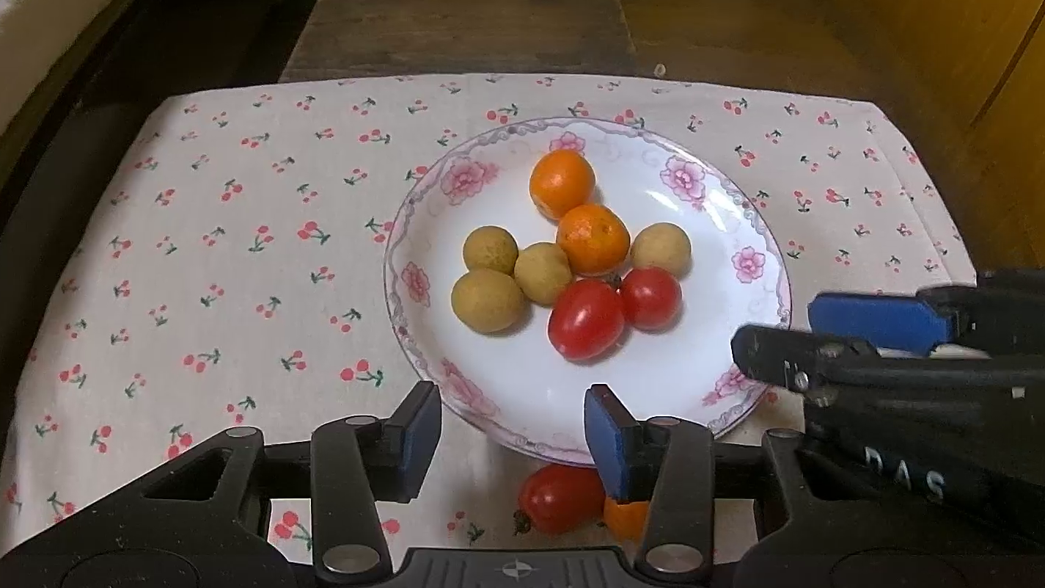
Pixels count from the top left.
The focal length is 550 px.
1. Determine whether the red tomato at pixel x=584, y=325 is wider than 0.65 inches.
yep
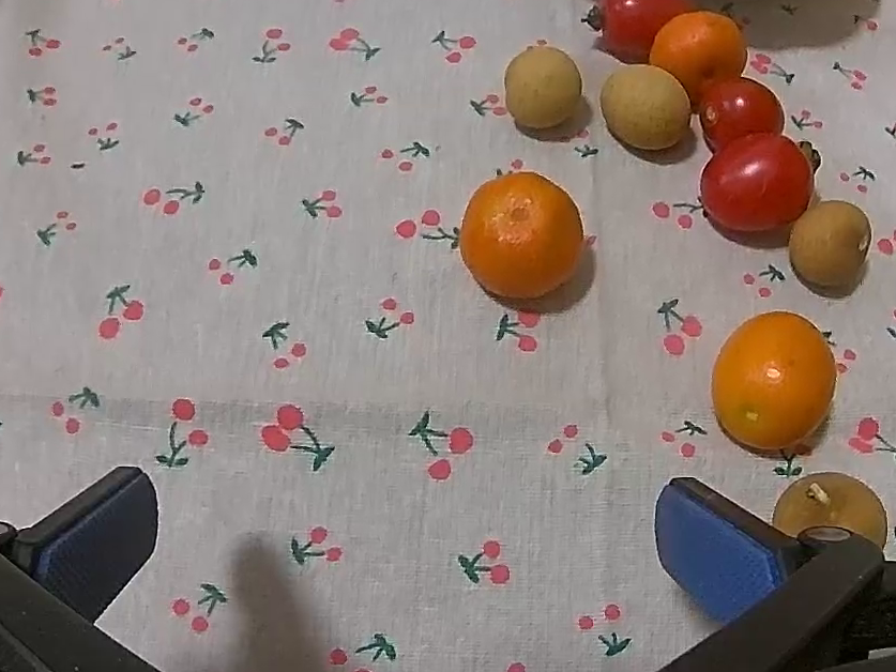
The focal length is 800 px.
2. Determine whether the orange at pixel x=524, y=241 is wider than 2 inches.
nope
